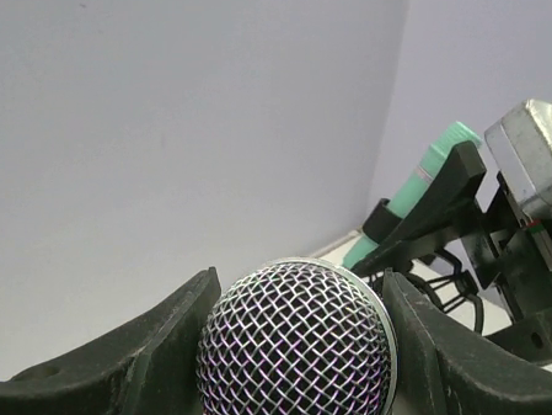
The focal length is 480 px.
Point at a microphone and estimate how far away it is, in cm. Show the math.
Location: (296, 356)
Edges: (197, 363), (396, 363)
Size in the image = 396 − 197 = 199 px
Real size ≈ 4.5 cm
Distance from the camera = focal length × real size ÷ size in the image = 480 × 4.5 ÷ 199 = 10.9 cm
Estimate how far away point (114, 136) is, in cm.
57.3
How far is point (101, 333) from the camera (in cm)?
68.3
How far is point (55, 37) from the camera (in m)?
0.480
